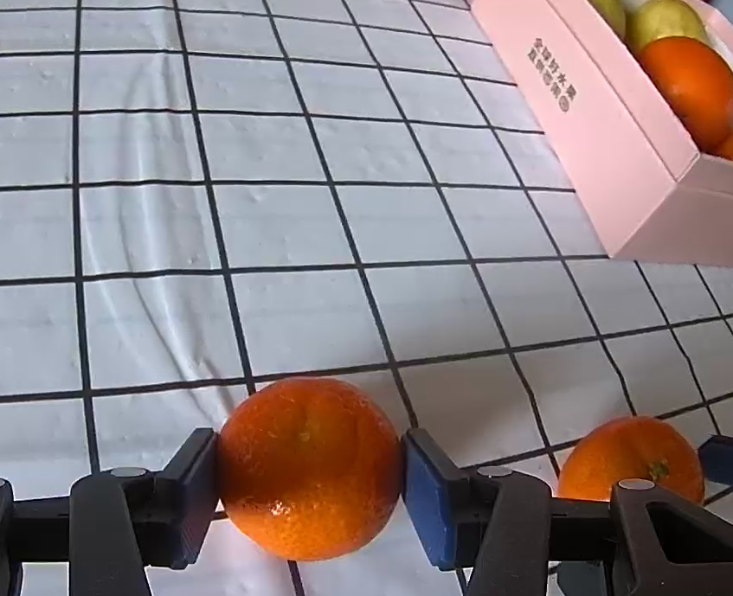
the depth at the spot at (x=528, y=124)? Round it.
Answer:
About 32cm from the camera.
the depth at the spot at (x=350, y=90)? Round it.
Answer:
About 29cm from the camera.
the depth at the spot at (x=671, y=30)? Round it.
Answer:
About 36cm from the camera.
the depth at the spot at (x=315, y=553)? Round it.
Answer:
About 14cm from the camera.
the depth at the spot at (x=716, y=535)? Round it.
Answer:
About 8cm from the camera.
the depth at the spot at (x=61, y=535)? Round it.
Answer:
About 8cm from the camera.
